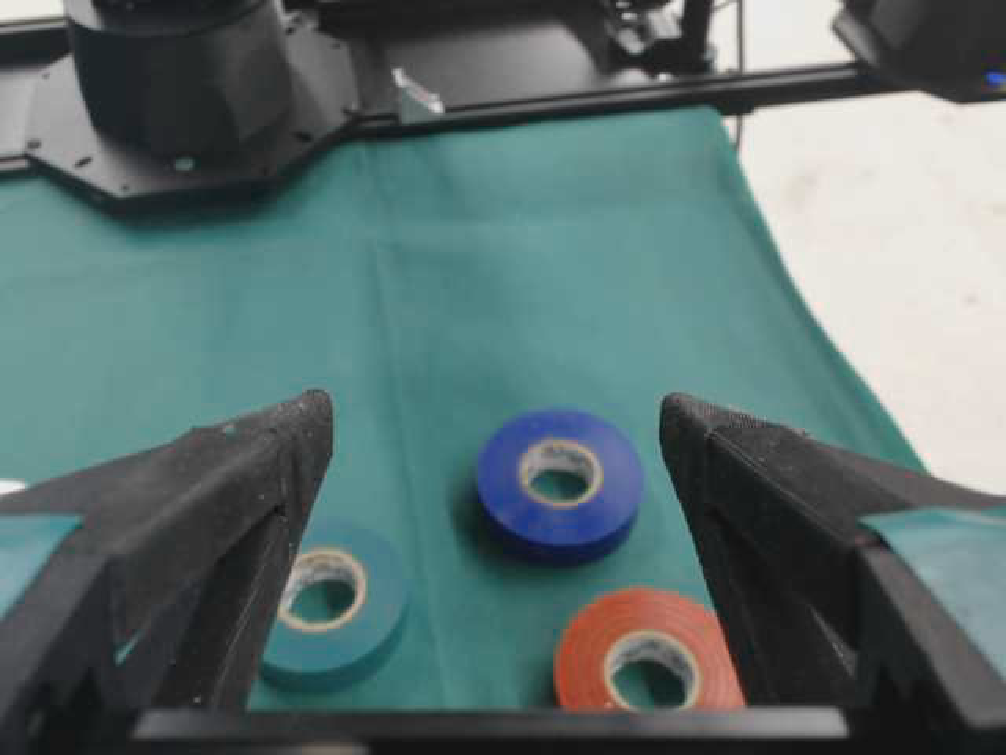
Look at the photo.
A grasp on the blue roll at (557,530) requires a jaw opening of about 2.9 inches.
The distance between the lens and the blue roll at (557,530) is 17.4 inches.
